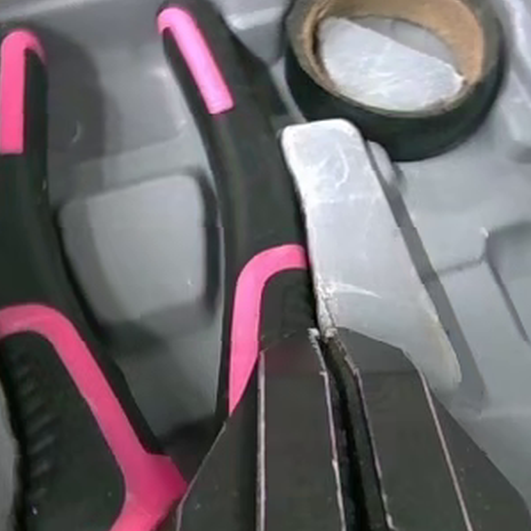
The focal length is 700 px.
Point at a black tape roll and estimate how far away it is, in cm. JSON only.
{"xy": [396, 55], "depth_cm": 13.1}
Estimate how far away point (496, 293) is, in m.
0.114
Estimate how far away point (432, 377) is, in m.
0.106
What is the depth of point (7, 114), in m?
0.118
